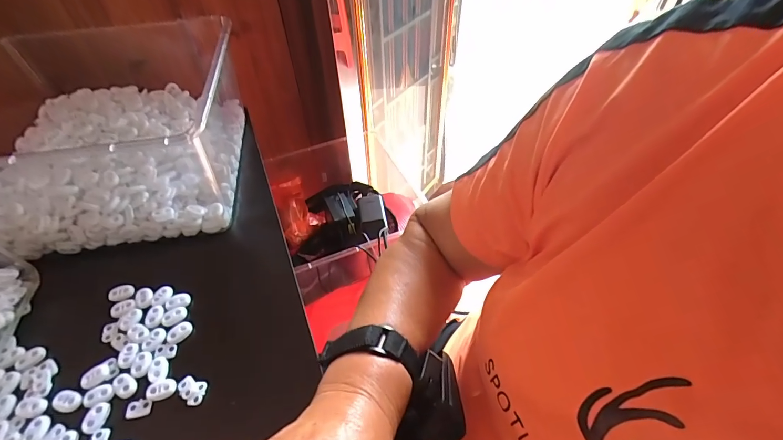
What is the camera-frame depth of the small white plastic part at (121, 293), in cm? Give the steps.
Opposite edges: (107, 296), (135, 290)
Real size parallel to the image plane ≈ 2.8 cm
Size in the image = √((135 - 107)² + (296 - 290)²) = 29 px
Focal length ≈ 370 px
Distance = focal length × real size / size in the image = 370 × 2.8 / 29 = 35.7 cm
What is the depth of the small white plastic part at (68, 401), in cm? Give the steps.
Opposite edges: (51, 401), (82, 401)
Real size parallel to the image plane ≈ 2.5 cm
Size in the image = 82 - 51 = 31 px
Distance = focal length × real size / size in the image = 370 × 2.5 / 31 = 29.8 cm
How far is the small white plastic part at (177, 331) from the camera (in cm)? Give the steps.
Opposite edges: (166, 342), (191, 324)
Real size parallel to the image plane ≈ 2.9 cm
Size in the image = √((191 - 166)² + (342 - 324)²) = 31 px
Distance = focal length × real size / size in the image = 370 × 2.9 / 31 = 34.6 cm
